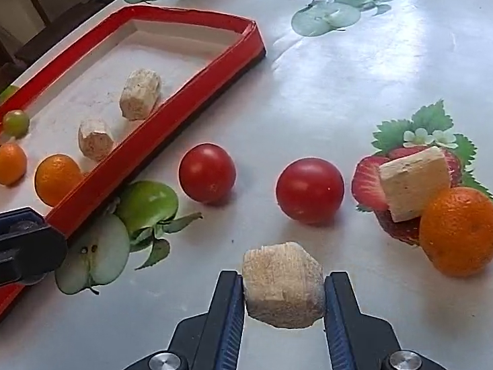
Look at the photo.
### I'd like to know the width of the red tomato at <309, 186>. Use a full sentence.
The width of the red tomato at <309, 186> is 3.1 cm.

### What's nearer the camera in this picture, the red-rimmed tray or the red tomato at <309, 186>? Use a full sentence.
Comparing the red-rimmed tray and the red tomato at <309, 186>, the smaller distance from the camera belongs to the red tomato.

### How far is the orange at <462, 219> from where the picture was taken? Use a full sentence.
Along the camera's viewing axis, the orange at <462, 219> is 15.0 cm out.

